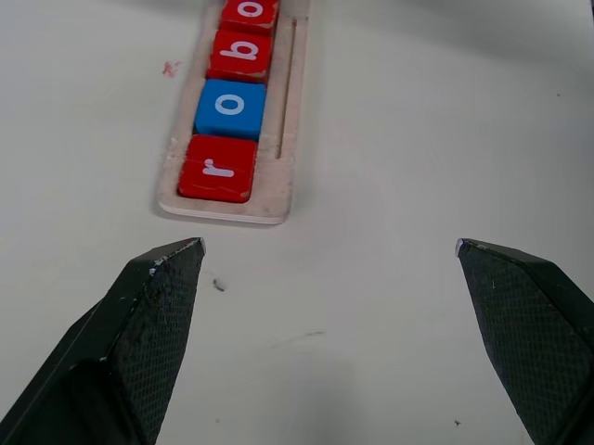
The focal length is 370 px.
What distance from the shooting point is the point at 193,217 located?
0.159m

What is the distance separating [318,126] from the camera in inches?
7.39

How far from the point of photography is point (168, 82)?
0.616 ft

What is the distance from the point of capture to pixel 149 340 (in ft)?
0.222

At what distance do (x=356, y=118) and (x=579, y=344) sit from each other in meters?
0.154

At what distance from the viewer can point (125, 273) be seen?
0.072 metres

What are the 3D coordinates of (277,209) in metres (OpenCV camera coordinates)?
(-0.009, -0.006, 0.162)

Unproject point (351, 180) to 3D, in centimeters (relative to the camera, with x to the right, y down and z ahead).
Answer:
(2.6, -2.1, 17.6)

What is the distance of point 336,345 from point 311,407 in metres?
0.024

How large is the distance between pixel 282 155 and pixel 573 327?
0.135 meters

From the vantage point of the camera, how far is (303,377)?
0.135 meters

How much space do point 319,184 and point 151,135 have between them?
83 mm

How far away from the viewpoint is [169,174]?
0.162m

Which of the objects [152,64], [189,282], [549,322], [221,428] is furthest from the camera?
[152,64]

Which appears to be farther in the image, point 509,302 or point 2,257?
point 2,257

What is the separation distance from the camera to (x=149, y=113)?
0.178m

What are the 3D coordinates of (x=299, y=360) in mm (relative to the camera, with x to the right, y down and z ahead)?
(1, 51, 137)

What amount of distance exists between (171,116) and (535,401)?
177 millimetres

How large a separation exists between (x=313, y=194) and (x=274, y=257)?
36mm

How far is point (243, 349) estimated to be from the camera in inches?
5.36

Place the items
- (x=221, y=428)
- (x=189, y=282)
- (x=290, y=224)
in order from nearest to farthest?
(x=189, y=282) → (x=221, y=428) → (x=290, y=224)

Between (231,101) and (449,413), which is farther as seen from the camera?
(231,101)

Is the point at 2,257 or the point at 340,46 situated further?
the point at 340,46
